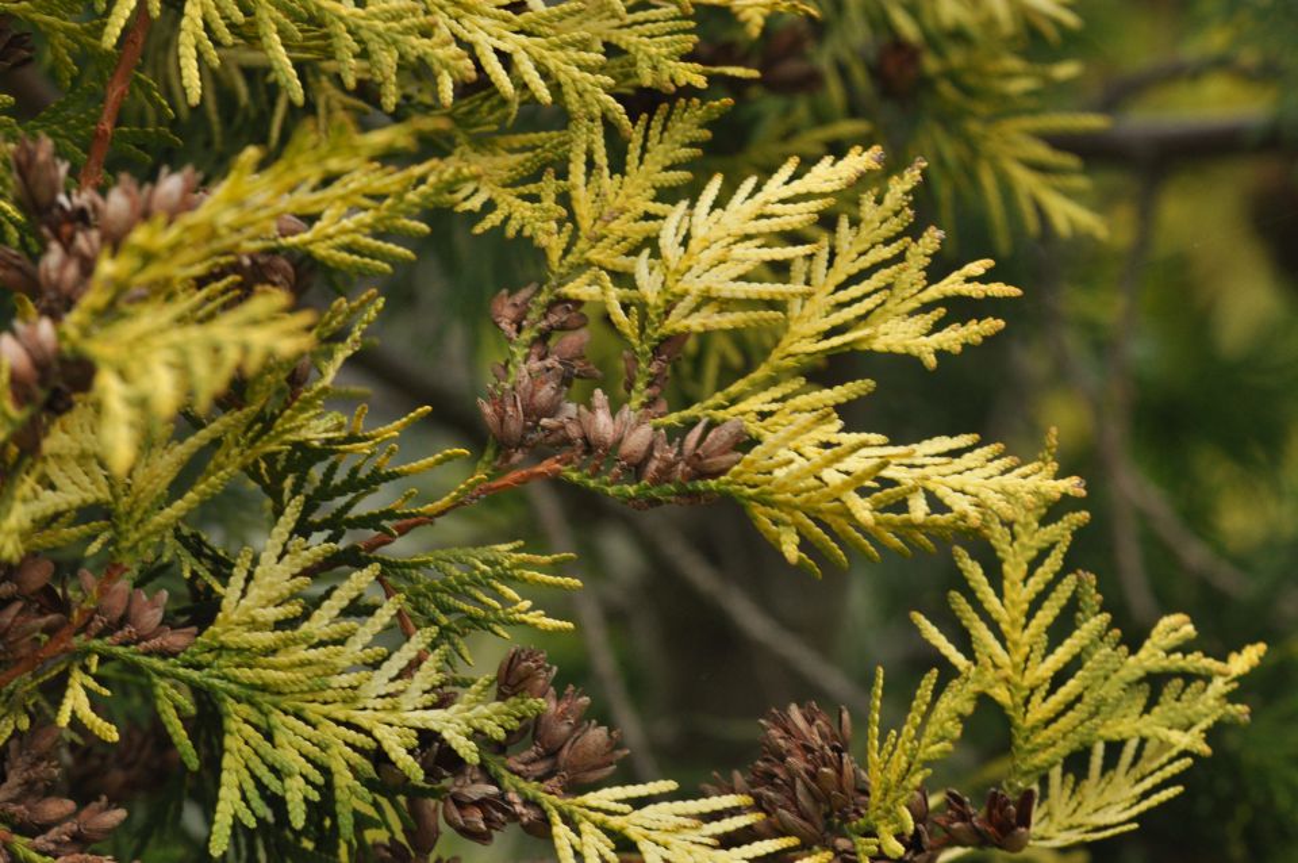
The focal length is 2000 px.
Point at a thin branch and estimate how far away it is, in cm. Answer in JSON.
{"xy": [1121, 409], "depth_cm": 56.2}
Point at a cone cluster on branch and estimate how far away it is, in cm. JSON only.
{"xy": [594, 421], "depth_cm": 28.2}
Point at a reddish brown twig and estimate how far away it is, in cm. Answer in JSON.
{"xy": [465, 499], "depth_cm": 28.5}
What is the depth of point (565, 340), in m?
0.292
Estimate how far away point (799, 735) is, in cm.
28.6
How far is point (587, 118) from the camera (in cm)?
30.1
